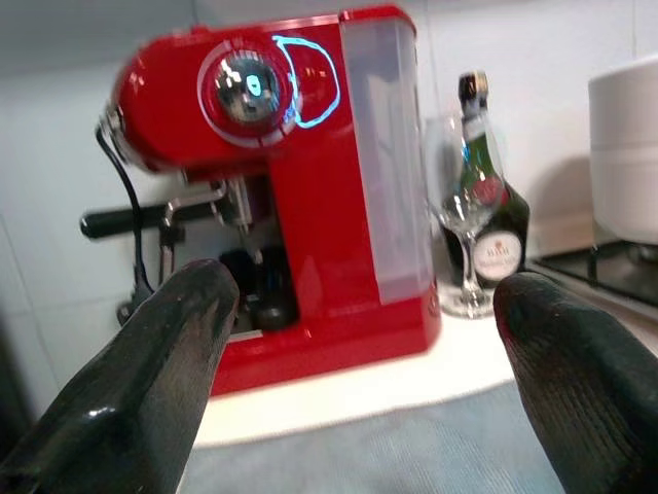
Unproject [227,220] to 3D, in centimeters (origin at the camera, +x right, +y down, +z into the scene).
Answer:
(-10.0, -2.7, 40.5)

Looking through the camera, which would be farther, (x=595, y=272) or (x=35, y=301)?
(x=35, y=301)

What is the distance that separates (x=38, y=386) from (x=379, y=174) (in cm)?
53.6

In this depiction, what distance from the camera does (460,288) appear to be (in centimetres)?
47.1

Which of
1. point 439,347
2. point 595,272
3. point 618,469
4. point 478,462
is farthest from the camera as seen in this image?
point 595,272

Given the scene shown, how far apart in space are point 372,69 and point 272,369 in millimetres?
250

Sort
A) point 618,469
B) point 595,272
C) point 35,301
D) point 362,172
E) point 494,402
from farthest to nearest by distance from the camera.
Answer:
point 35,301 > point 595,272 > point 362,172 > point 494,402 > point 618,469

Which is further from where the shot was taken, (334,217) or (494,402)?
(334,217)

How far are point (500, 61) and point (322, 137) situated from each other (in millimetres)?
364

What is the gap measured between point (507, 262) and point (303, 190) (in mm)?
265

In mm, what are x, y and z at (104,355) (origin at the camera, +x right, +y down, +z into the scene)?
(-35, 16, 64)

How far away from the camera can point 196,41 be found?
0.29 meters

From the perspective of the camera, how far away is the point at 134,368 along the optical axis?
6.1 cm

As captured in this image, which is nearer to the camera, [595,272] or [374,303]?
[374,303]

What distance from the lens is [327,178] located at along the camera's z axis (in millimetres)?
324

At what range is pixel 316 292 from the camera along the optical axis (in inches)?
13.49

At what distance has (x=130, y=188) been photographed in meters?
0.39

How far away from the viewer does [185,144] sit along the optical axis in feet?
1.01

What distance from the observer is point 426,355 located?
36.0 centimetres

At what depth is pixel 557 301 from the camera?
0.08 m

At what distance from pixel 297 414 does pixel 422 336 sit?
0.13m

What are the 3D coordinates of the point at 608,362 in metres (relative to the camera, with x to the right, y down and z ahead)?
(0.041, 0.017, 0.061)

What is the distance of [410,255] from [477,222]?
11.1 cm
